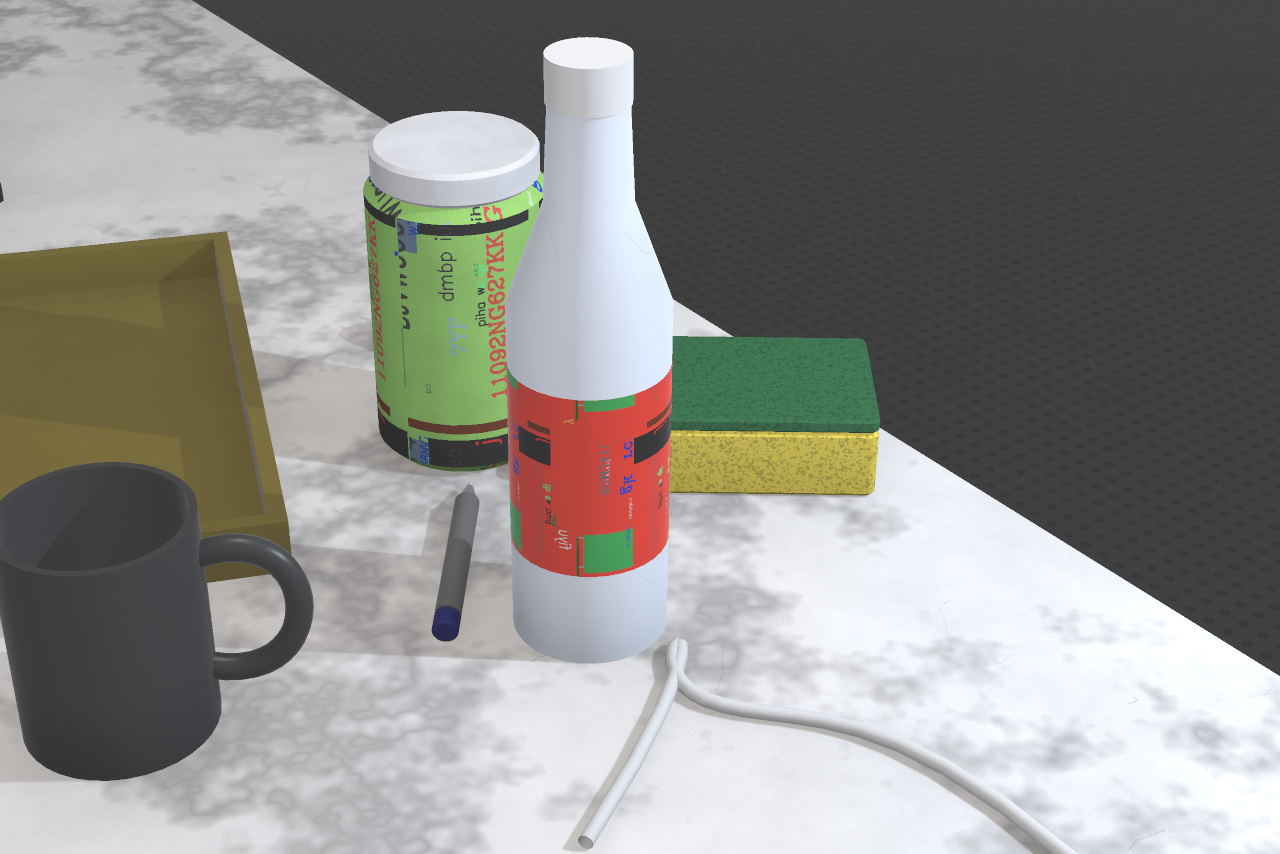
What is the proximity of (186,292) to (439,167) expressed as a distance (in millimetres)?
255

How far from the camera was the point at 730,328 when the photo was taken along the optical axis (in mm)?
2275

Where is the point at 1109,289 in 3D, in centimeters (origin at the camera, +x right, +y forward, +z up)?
(55.4, 236.9, 16.2)

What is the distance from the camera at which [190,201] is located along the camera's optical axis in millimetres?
1113

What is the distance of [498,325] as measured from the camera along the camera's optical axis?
83.7 centimetres

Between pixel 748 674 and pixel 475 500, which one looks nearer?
pixel 748 674

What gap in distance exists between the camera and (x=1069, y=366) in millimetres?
2207

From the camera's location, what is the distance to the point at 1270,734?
72.8cm

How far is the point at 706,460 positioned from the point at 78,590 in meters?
0.29

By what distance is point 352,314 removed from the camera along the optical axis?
3.281ft

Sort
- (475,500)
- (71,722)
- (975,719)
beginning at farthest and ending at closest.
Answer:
(475,500), (975,719), (71,722)

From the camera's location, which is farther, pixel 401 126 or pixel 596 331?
pixel 401 126

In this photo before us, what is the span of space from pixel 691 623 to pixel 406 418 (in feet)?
0.54

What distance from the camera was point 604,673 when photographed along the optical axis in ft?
2.48

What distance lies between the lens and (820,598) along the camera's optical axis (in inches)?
31.38

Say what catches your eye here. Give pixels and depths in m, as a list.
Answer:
- pen [456,566]: 0.795 m
- mug [127,626]: 0.670 m

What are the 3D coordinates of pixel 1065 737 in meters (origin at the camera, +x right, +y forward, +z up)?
(0.154, 0.725, -0.112)

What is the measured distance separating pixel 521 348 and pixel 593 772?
151 mm
